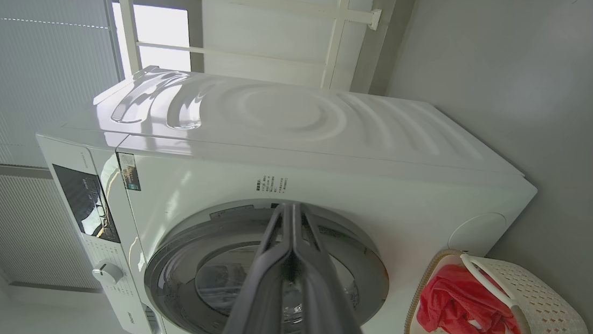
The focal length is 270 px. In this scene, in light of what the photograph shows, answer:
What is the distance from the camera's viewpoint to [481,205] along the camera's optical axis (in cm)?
46.6

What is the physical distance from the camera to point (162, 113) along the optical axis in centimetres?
49.9

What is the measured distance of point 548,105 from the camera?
488 millimetres

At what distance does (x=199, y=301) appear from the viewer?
554 mm

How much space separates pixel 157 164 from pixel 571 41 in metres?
0.704

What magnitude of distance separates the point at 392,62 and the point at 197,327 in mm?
1159

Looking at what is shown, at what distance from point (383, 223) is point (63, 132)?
21.28 inches

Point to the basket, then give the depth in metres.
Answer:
[553,309], 0.359 metres

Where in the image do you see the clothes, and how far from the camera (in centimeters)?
(456, 302), 45.2 centimeters

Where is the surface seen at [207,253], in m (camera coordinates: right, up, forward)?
(-0.163, -0.157, 0.465)

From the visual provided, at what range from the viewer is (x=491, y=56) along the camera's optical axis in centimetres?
63.9

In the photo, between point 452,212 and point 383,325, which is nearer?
point 452,212

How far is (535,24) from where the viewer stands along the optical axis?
531mm

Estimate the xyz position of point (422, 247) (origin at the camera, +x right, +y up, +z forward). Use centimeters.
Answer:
(24.2, -15.5, 51.3)

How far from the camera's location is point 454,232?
496mm

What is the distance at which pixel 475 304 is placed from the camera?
1.410 feet

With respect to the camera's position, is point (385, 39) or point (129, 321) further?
point (385, 39)

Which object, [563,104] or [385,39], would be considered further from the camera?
[385,39]

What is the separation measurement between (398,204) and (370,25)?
100.5cm

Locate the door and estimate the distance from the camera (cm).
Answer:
(365, 265), 46.9 cm
